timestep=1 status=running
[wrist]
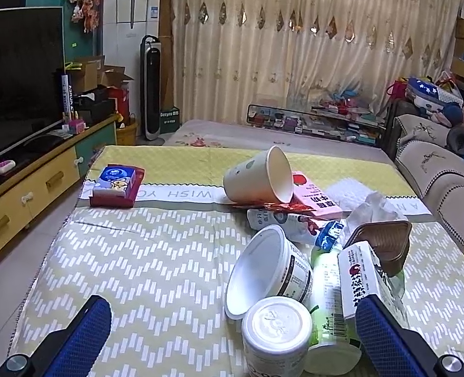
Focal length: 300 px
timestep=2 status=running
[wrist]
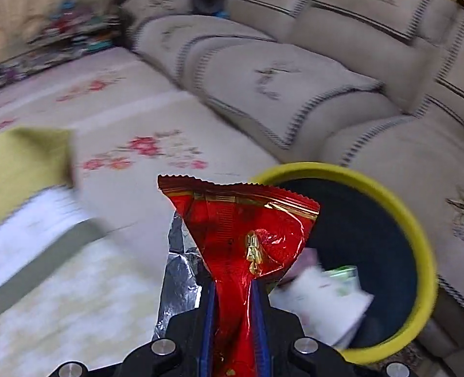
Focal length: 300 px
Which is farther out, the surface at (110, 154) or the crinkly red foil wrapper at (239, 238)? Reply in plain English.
I think the surface at (110, 154).
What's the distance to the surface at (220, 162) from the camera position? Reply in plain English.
It's roughly 1.059 m from the lens.
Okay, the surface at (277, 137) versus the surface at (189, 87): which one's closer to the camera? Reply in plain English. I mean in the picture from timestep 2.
I'd say the surface at (277, 137).
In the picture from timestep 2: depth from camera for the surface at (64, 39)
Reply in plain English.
About 1.810 m.
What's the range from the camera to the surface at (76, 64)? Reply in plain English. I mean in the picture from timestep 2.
Its depth is about 1.749 m.
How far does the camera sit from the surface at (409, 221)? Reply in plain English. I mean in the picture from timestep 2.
Maybe 0.302 m.
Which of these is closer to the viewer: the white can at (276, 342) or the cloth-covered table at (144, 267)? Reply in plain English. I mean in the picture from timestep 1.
The white can is closer to the camera.
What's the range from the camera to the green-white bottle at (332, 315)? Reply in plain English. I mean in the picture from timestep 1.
Maybe 0.220 m.
